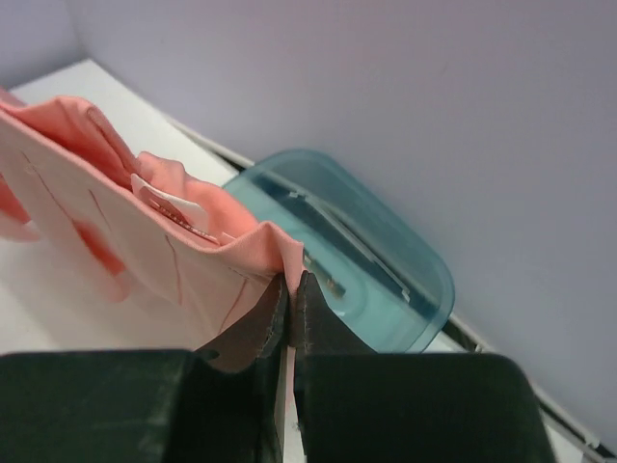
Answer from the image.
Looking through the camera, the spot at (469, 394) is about 3.1 centimetres away.
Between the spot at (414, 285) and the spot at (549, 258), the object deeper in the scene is the spot at (414, 285).
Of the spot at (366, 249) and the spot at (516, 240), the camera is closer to the spot at (516, 240).
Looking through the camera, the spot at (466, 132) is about 41.4 centimetres away.
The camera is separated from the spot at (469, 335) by 61.0 centimetres.
